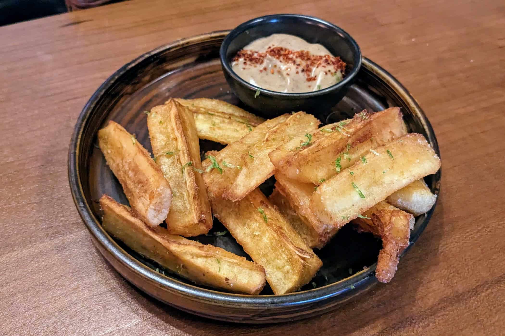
The black dipping bowl at pixel column 311, row 36 appears at a camera distance of 36.8cm.
Of point column 424, row 261 and the thick cut fry at pixel column 182, row 252, the lower depth value goes to the thick cut fry at pixel column 182, row 252.
Point column 26, row 127 appears at a camera distance of 35.8cm.
Measured in 3D, the distance from the thick cut fry at pixel column 182, row 252 to the black dipping bowl at pixel column 311, row 36 is 20.5cm.
The z-distance from the camera to point column 153, row 88 is 36.1cm.
Measured from the camera, point column 389, row 42 is 45.3cm away.
In the real scene, point column 389, row 42 and point column 26, row 127 are separated by 32.1cm, point to point.
Point column 424, row 261 and point column 153, row 88 are 22.2cm apart.
